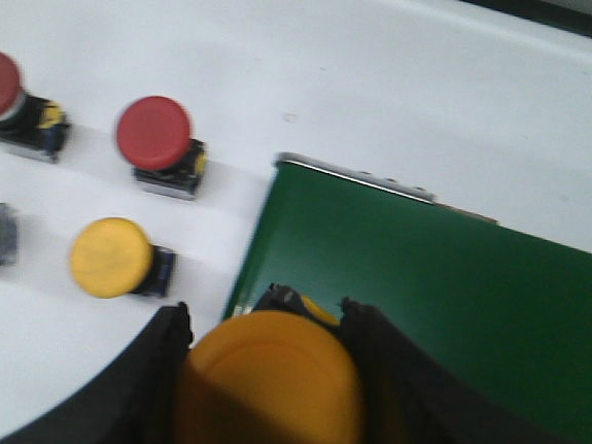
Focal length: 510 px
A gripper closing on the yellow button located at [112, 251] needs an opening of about 3.7 centimeters.
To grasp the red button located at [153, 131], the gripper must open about 3.7 centimeters.
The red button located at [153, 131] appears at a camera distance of 24.9 centimeters.
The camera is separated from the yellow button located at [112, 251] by 23.6 centimeters.
